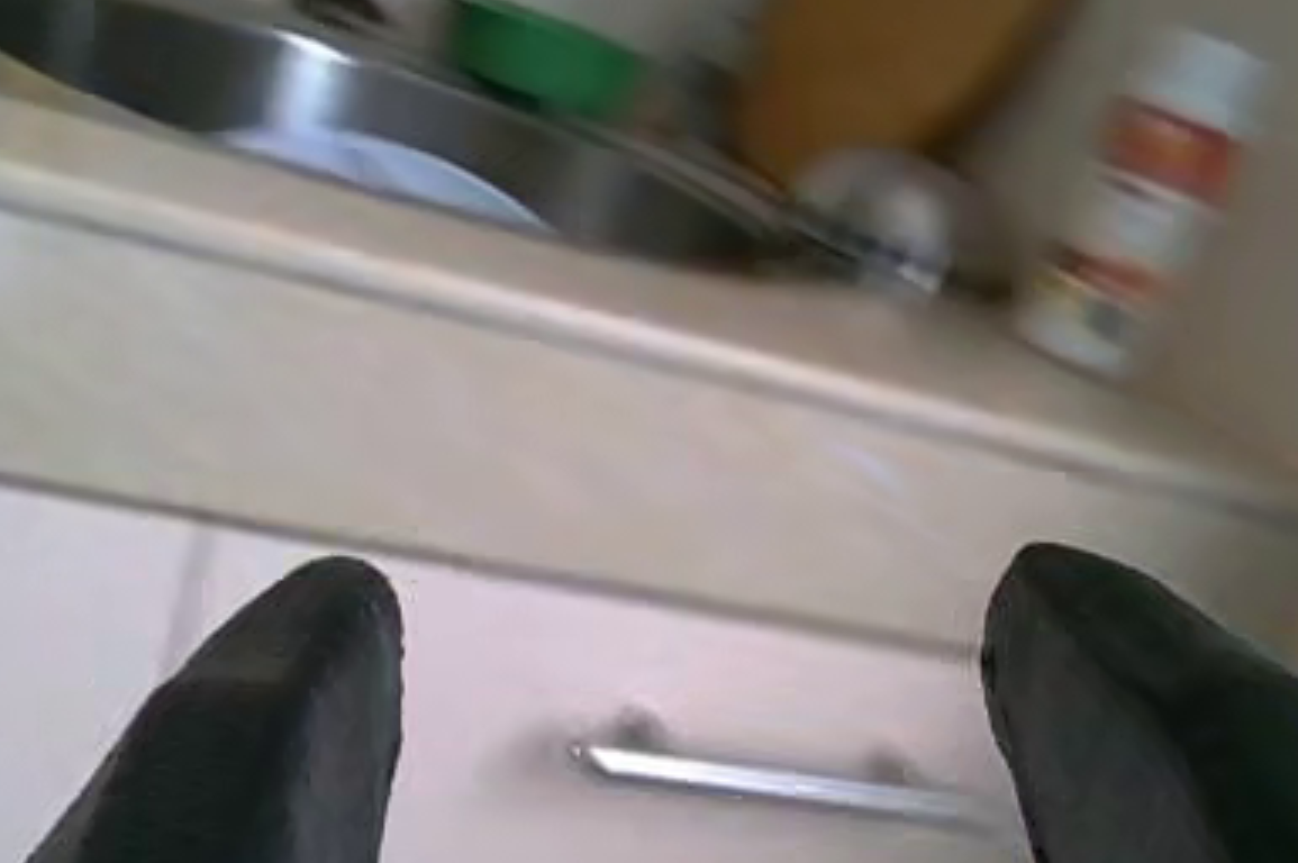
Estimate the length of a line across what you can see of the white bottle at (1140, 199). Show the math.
Real span ≈ 5.3 cm
Edges: (1090, 175), (1209, 232)
Span in pixels = sqrt((1209 - 1090)^2 + (232 - 175)^2) = 132 px
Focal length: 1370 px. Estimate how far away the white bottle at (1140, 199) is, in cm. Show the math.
Depth = focal length * real span / span in pixels = 1370 * 5.3 / 132 = 55.0 cm
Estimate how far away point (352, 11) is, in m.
0.85
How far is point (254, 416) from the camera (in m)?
0.38
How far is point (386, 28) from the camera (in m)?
0.87
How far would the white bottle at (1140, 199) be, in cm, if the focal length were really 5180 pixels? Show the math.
Depth = focal length * real span / span in pixels = 5180 * 5.3 / 132 = 208.0 cm
